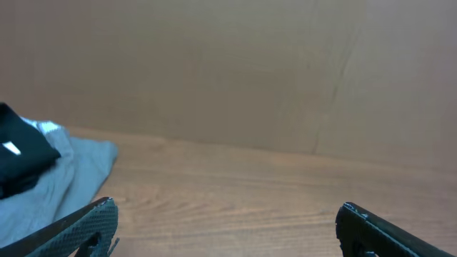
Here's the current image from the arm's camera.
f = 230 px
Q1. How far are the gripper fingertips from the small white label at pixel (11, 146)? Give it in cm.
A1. 38.7

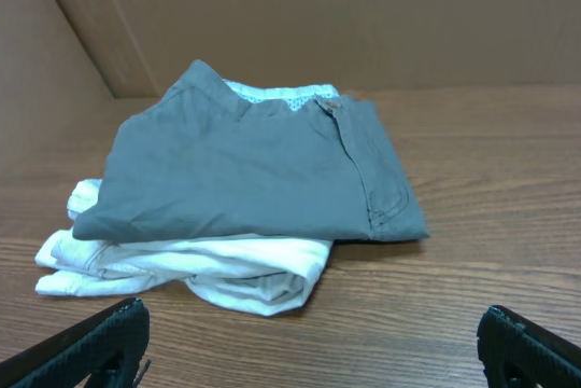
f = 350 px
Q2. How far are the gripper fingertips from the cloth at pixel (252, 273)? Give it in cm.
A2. 17.6

